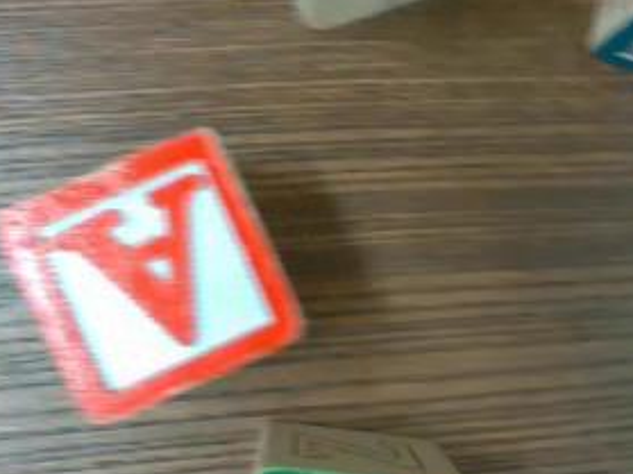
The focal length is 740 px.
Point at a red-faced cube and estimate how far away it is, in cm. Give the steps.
Pixel: (137, 248)
Endpoints: (38, 326), (259, 225)
Apparent size = √((259 - 38)² + (326 - 225)²) = 243 px
Real size ≈ 3.0 cm
Distance = focal length × real size / apparent size = 740 × 3.0 / 243 = 9.1 cm
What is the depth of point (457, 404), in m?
0.128
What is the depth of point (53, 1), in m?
0.121
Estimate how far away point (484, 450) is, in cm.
12.9
